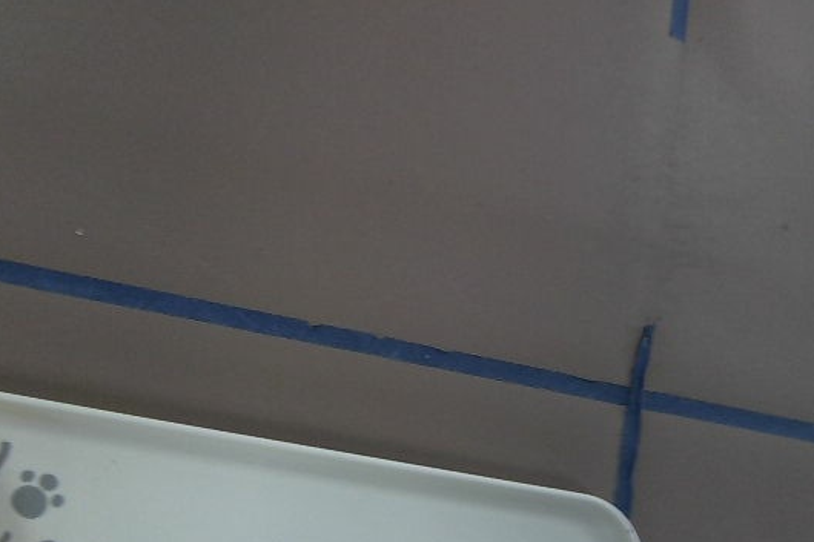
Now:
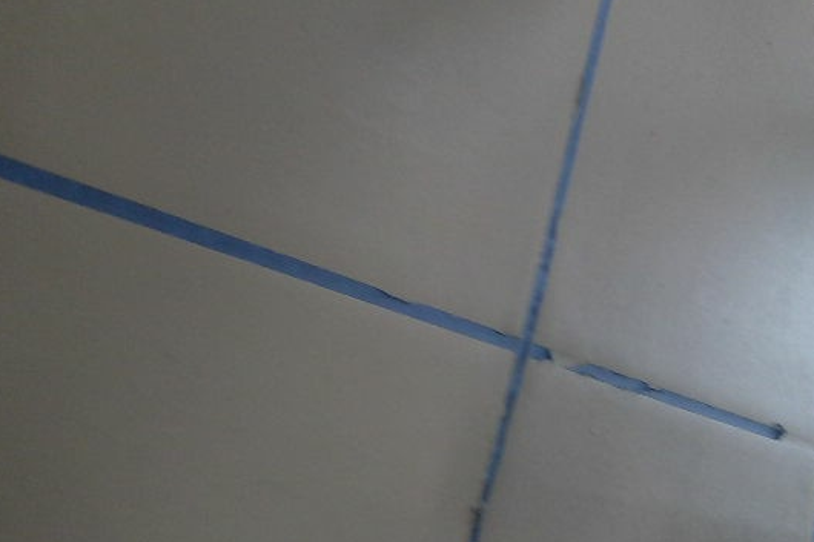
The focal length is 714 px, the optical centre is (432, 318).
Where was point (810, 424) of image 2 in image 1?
out of view
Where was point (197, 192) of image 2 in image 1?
out of view
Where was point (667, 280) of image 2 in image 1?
out of view
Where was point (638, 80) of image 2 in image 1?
out of view
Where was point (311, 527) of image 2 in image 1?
out of view
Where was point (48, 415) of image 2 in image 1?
out of view
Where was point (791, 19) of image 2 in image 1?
out of view
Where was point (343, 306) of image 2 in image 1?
out of view
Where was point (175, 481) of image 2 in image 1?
out of view
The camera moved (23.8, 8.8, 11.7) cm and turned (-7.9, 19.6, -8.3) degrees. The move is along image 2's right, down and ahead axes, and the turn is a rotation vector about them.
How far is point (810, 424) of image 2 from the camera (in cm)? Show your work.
In image 1: out of view, so can't triangulate
Depth ≈ 64.7 cm
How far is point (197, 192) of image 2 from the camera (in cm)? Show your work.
In image 1: out of view, so can't triangulate
Depth ≈ 35.3 cm
